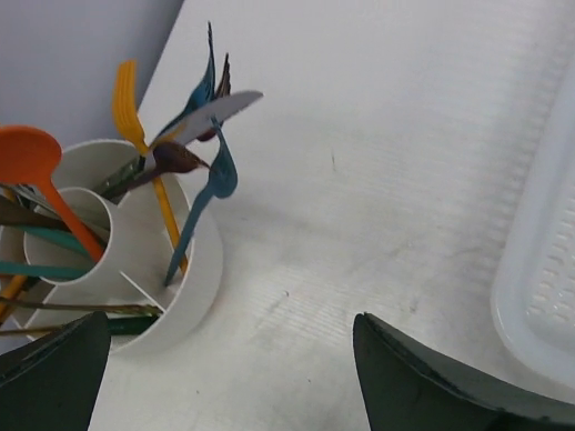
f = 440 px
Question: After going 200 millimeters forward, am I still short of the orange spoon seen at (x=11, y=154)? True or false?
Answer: False

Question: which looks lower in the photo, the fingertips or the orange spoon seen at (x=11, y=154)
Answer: The fingertips

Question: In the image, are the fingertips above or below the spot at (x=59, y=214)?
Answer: Below

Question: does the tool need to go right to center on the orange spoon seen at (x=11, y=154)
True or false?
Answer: False

